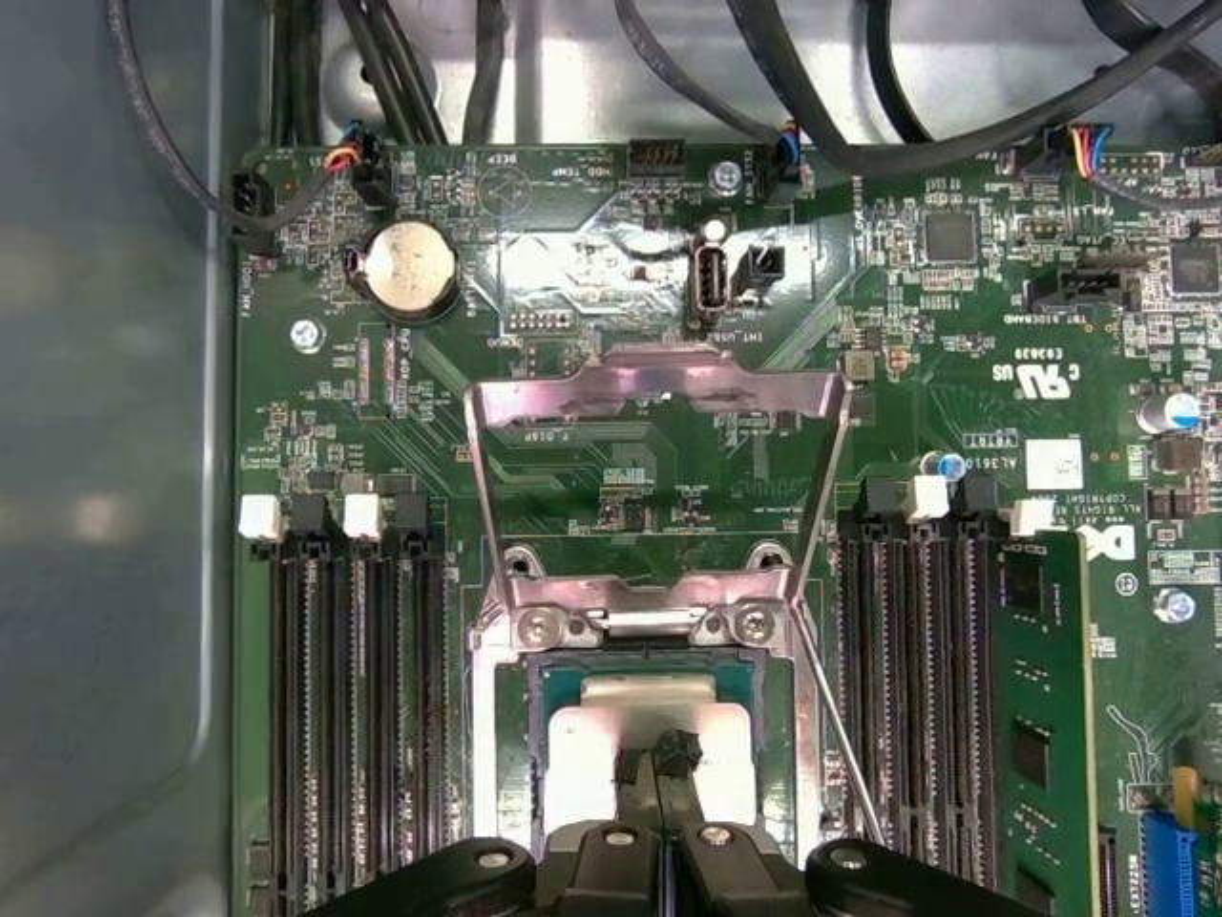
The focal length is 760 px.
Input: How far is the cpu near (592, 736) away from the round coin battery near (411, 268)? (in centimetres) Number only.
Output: 10.8
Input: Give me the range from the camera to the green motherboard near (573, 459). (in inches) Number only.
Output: 6.7
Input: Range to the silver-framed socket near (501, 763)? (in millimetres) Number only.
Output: 165
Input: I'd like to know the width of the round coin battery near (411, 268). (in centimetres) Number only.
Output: 2.4
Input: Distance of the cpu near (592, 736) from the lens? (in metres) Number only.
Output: 0.159
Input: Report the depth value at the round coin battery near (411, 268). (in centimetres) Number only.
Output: 16.5
